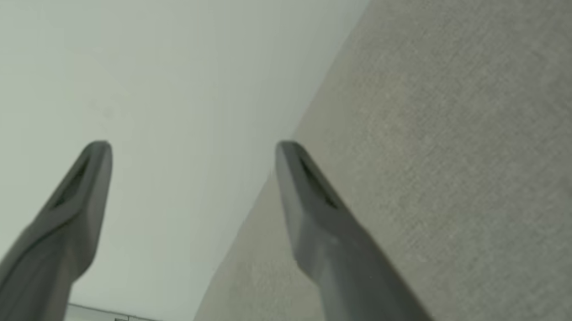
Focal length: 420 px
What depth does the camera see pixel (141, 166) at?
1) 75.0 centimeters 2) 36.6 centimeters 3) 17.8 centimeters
1) 75.0 centimeters
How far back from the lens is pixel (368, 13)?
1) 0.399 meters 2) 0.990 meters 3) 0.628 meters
1) 0.399 meters
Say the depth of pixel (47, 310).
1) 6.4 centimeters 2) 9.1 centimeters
1) 6.4 centimeters
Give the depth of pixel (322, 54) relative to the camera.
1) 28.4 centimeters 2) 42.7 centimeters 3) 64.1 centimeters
3) 64.1 centimeters
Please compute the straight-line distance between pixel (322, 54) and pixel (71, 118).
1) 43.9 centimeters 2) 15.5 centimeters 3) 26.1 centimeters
1) 43.9 centimeters
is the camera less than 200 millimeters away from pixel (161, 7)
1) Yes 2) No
2) No
